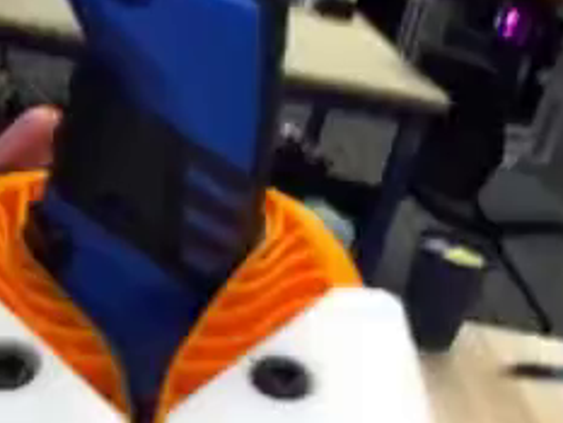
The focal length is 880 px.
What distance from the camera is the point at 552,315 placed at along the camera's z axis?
288.6 cm

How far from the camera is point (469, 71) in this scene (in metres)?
2.247

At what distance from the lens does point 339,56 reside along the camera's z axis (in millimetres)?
2215

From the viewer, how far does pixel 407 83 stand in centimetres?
214.1

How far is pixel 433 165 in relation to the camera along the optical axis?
7.418 ft

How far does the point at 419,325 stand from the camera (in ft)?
2.972

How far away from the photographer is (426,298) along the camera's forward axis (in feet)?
2.934

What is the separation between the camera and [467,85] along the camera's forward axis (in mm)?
2248
